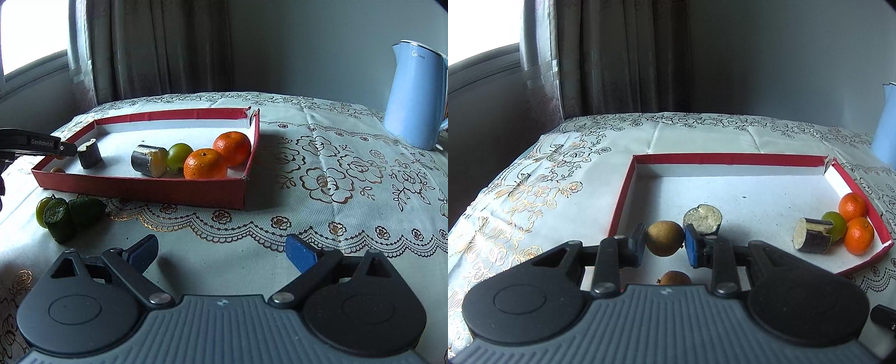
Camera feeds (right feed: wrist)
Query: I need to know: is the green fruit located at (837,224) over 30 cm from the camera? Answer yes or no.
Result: no
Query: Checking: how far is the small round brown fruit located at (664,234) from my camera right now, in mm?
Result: 137 mm
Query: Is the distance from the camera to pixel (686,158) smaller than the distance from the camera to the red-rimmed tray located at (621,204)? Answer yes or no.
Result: no
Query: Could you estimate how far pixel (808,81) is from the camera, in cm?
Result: 82.9 cm
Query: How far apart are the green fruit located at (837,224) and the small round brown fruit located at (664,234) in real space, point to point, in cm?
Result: 18.7 cm
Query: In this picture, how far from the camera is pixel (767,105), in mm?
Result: 1017 mm
